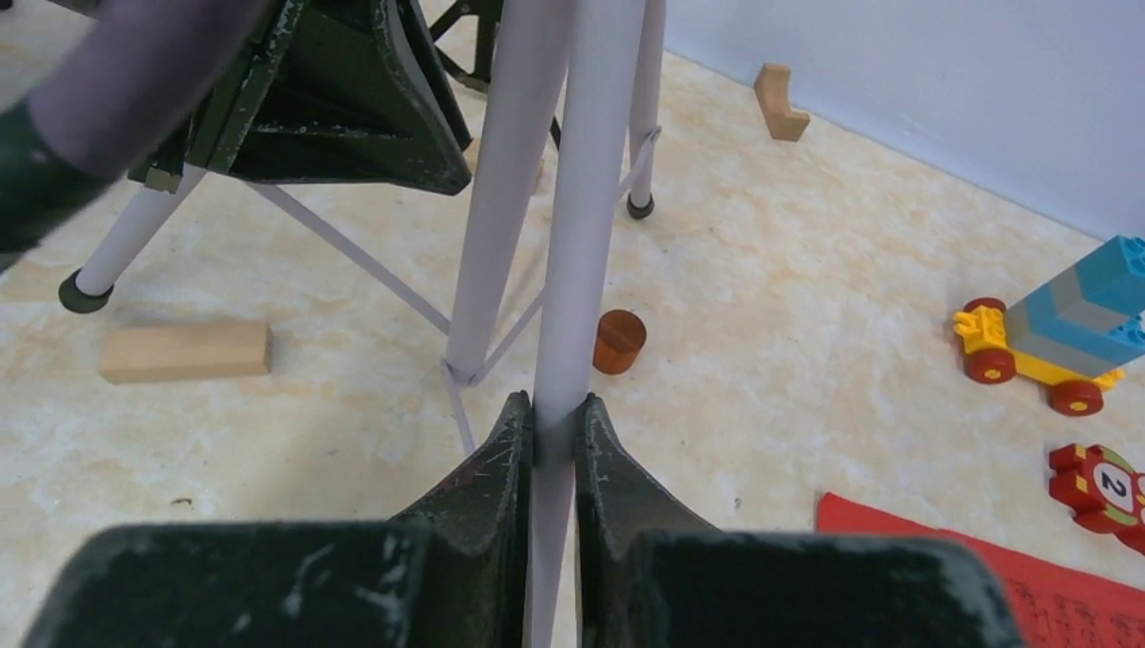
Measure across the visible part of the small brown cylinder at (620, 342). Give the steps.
Real span ≈ 3.8 cm
Opposite edges: (616, 374), (625, 311)
Apparent span = √((625 − 616)² + (374 − 311)²) = 64 px
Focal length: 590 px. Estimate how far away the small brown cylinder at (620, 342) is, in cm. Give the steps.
Depth = focal length × real span ÷ apparent span = 590 × 3.8 ÷ 64 = 35.0 cm
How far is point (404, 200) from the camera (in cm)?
39.5
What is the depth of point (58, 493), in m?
0.264
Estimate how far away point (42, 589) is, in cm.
24.5
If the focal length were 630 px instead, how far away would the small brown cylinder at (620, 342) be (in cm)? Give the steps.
Depth = focal length × real span ÷ apparent span = 630 × 3.8 ÷ 64 = 37.4 cm
